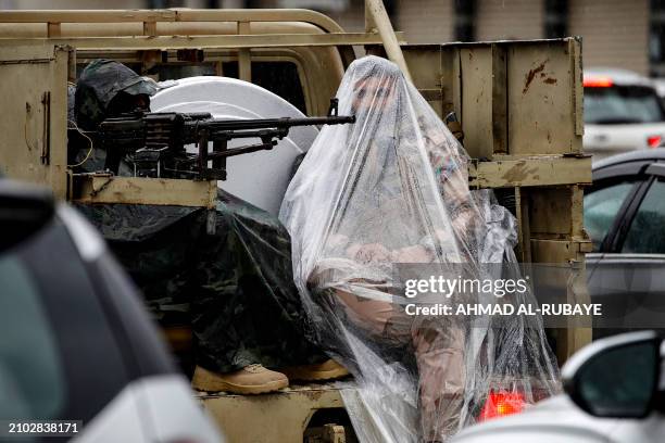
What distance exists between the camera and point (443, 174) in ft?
39.4

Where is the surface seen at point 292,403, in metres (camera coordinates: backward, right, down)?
(-10.82, -0.14, 0.66)

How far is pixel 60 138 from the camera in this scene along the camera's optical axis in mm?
10320

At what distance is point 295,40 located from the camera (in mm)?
13898

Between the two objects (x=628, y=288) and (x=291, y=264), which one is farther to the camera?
(x=628, y=288)

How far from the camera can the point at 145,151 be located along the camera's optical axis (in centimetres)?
1112

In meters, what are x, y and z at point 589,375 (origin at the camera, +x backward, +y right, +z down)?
(-6.07, 0.52, 0.31)

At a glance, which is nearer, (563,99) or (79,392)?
(79,392)

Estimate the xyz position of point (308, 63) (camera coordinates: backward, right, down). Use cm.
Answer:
(-1583, -13, -84)

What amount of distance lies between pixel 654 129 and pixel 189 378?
1234 inches

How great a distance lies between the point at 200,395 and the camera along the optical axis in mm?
10695

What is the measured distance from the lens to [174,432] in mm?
4922

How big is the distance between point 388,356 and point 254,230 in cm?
74

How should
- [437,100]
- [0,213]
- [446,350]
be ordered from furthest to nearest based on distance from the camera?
[437,100]
[446,350]
[0,213]

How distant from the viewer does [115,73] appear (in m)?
11.8

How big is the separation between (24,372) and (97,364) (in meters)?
0.16

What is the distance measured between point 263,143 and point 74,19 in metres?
3.74

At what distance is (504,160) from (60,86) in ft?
9.76

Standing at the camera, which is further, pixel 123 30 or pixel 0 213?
pixel 123 30

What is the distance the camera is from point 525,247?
500 inches

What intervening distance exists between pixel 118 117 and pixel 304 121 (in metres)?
0.78

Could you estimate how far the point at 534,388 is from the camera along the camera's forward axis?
11.7 meters

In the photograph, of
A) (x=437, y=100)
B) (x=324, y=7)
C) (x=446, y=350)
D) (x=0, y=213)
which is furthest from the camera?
(x=324, y=7)
